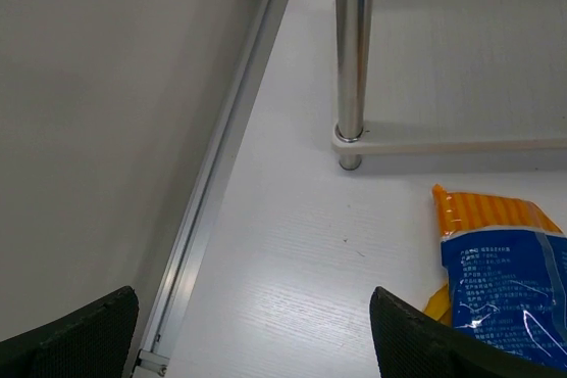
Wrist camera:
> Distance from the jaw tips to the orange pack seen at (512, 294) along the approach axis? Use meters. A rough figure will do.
0.11m
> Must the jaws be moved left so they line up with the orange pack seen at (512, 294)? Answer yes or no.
no
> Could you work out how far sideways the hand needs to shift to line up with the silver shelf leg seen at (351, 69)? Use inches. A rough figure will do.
right by 3in
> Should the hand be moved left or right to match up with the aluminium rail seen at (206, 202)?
left
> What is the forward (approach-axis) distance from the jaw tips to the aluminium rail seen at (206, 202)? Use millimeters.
276mm
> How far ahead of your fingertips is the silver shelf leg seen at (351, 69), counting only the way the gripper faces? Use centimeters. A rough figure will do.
23cm
